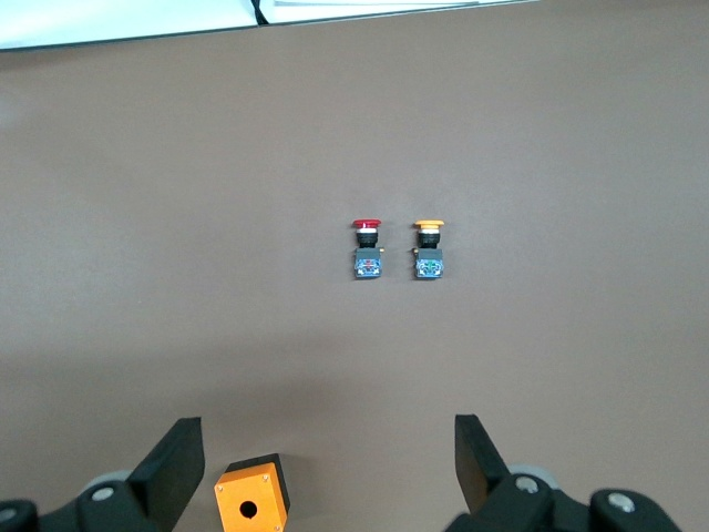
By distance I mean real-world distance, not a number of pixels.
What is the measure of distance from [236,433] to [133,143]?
433 millimetres

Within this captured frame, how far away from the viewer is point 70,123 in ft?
1.975

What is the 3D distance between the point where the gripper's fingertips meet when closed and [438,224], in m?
0.436

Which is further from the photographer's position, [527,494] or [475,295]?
[475,295]

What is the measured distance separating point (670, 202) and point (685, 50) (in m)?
0.213

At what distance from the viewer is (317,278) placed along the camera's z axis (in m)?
0.597

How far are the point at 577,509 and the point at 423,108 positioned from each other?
0.571 meters

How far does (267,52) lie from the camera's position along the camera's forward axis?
600 millimetres

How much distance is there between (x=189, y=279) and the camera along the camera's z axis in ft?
1.963

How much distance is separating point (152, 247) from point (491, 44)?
554mm

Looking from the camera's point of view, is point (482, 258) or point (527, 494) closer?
point (527, 494)

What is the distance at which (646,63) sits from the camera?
594 millimetres

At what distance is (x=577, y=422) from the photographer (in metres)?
0.591

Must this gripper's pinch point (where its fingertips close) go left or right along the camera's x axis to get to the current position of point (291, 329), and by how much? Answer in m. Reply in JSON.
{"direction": "left", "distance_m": 0.080}

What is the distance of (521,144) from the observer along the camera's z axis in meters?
0.595

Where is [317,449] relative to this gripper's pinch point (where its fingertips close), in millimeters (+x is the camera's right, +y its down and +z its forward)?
(-44, 193, 430)

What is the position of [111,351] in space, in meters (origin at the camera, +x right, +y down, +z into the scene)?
(-0.345, 0.118, 0.598)

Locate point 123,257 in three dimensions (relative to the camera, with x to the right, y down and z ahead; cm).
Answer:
(-32.9, -1.4, 59.9)

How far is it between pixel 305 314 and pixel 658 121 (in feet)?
1.845

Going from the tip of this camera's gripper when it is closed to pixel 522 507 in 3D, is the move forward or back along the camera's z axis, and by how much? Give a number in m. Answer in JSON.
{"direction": "back", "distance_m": 0.068}

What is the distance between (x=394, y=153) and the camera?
23.51 inches

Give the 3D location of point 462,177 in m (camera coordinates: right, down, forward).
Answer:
(0.147, -0.125, 0.596)

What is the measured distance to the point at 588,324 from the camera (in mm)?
592

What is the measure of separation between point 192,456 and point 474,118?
57.4 cm

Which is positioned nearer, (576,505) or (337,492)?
(576,505)
